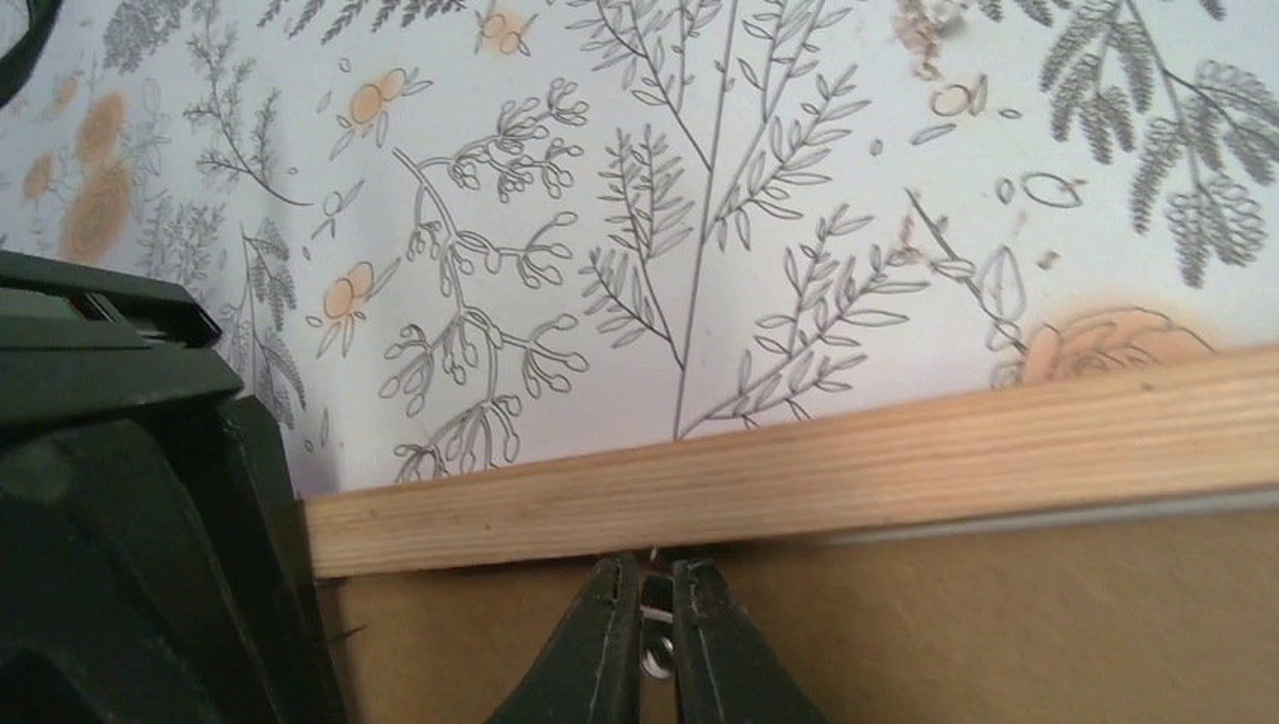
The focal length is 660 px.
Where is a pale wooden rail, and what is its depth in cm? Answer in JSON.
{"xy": [1160, 430], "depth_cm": 7.4}
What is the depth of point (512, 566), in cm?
11.6
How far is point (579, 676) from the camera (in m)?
0.060
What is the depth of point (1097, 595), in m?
0.081
